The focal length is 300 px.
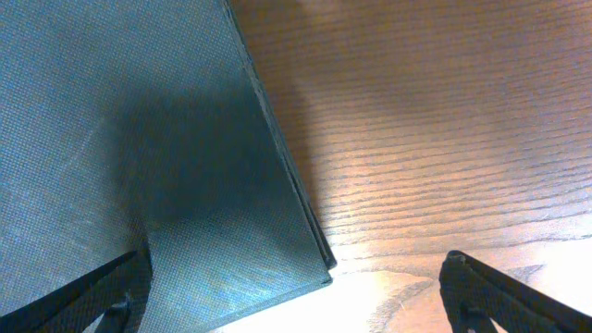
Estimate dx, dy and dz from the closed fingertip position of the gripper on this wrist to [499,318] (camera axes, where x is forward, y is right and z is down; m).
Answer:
(-0.021, 0.051, 0.003)

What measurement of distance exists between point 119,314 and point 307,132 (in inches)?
5.09

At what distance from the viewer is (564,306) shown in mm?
64

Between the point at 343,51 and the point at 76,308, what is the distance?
0.166m

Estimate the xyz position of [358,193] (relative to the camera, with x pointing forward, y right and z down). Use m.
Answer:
(0.188, 0.041, 0.018)

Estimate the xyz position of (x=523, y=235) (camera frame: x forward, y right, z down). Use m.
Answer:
(0.199, 0.154, 0.047)

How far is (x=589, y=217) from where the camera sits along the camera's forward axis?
7.90 inches

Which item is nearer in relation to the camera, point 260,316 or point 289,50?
point 289,50

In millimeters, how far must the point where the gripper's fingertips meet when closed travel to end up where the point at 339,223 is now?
99

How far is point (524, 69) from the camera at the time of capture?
0.602 ft

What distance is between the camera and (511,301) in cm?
6.9

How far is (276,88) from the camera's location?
0.175 meters

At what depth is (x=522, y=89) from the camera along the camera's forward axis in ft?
0.608

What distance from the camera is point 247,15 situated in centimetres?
16.9

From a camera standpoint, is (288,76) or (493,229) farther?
(493,229)

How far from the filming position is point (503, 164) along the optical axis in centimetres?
19.1

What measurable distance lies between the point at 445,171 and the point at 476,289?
0.400 ft

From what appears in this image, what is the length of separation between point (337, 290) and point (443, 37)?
17.1cm

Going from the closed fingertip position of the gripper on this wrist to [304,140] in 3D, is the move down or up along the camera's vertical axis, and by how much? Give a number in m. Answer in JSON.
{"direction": "up", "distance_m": 0.050}

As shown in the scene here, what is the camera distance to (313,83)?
17.6cm

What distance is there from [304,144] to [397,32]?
0.085 metres

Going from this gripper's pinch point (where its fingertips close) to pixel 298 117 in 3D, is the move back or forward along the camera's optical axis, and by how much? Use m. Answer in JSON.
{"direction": "forward", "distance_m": 0.084}

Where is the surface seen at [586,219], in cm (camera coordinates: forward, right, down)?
(20.1, 19.8, 3.7)

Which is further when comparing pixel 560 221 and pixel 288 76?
pixel 560 221

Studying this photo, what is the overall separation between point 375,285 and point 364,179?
0.235 ft
